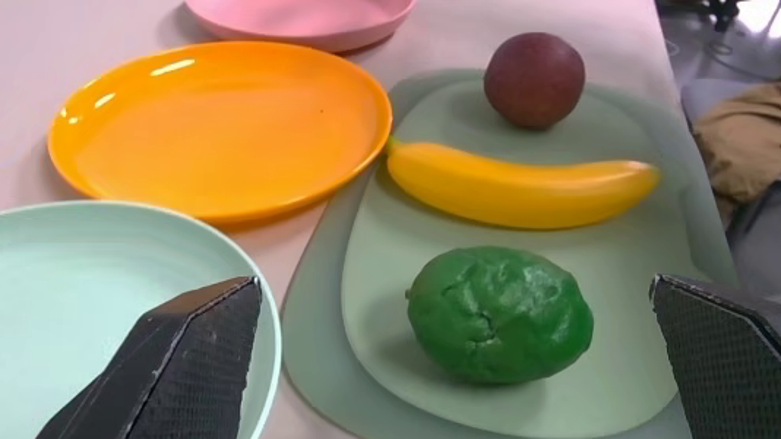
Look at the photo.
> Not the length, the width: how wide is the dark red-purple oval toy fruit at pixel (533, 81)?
roughly 2.4 in
